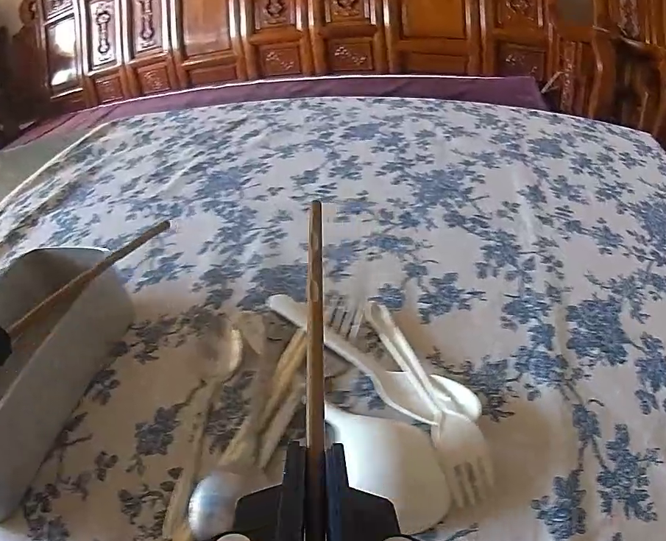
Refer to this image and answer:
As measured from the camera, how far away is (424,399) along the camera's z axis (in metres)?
0.232

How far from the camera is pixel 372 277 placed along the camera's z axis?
0.333 meters

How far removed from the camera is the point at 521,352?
10.37 inches

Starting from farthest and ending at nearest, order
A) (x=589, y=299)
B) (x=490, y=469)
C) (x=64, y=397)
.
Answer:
(x=589, y=299) > (x=64, y=397) > (x=490, y=469)

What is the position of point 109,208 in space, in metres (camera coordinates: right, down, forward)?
(-0.254, -0.079, 0.475)

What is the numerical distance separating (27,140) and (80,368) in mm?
1587

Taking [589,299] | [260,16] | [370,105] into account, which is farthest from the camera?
[260,16]

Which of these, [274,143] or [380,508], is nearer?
[380,508]

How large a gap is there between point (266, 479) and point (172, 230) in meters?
0.281

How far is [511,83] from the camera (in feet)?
3.475

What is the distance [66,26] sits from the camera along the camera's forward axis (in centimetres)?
142.5

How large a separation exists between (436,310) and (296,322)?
0.094 metres

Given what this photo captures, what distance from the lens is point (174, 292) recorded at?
34.5 cm

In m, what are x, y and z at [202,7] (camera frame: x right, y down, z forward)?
(-0.409, -0.889, 1.279)

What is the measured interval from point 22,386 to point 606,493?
0.333m

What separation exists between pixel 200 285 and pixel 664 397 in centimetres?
34.3

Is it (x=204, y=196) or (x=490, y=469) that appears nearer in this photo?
(x=490, y=469)

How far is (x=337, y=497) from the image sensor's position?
0.090m

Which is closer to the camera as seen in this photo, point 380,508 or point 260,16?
point 380,508

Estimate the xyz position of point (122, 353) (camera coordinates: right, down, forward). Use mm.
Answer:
(-151, 56, 297)

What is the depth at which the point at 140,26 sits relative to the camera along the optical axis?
1359 millimetres

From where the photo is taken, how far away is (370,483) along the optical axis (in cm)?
19.0

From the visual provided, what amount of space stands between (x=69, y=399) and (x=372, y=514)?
0.825 ft
